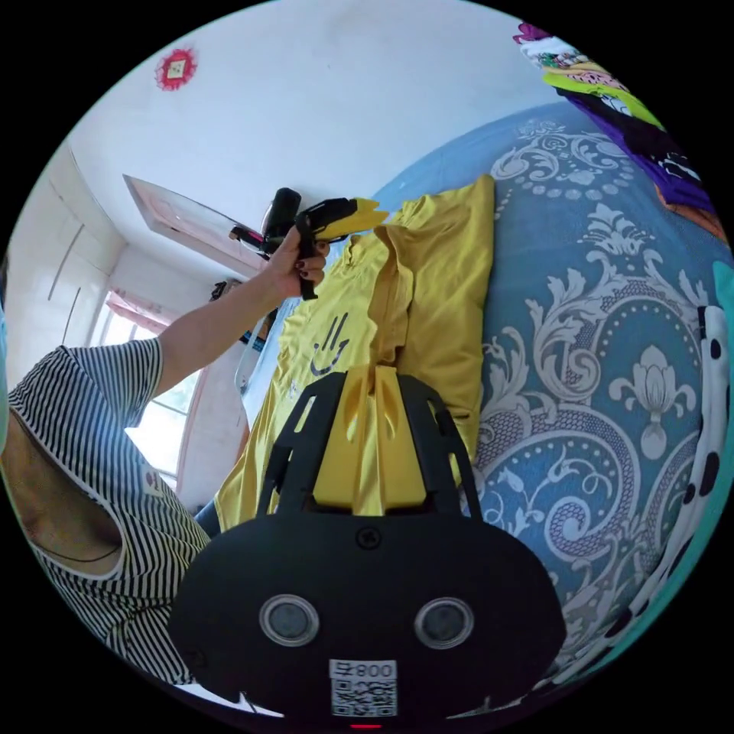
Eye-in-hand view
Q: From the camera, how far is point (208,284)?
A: 268.5 cm
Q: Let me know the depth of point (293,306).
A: 104.4 cm
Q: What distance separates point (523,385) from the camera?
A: 13.8 cm
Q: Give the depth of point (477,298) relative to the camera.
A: 19.0 cm
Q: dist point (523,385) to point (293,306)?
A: 110.1 cm
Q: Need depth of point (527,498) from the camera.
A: 10.6 cm
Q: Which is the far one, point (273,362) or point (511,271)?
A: point (273,362)
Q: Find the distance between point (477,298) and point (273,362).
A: 89.8 cm
